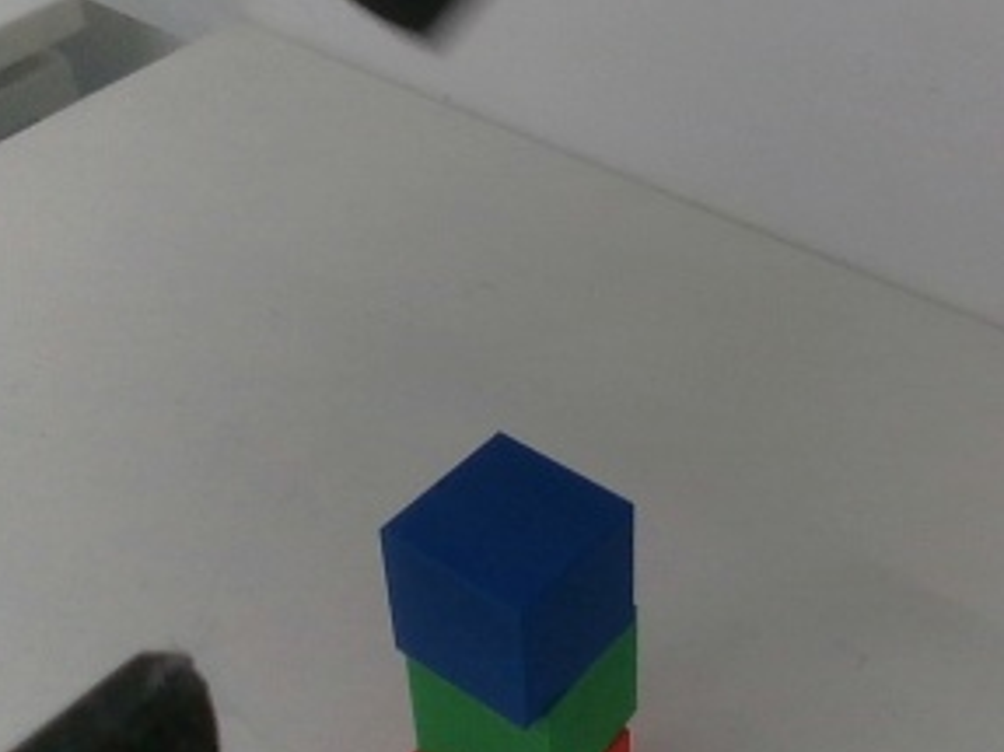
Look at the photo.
Query: Quick check: width of the blue cube at 508,543?
Result: About 7.1cm
Query: the depth at the blue cube at 508,543?
Result: About 41.7cm
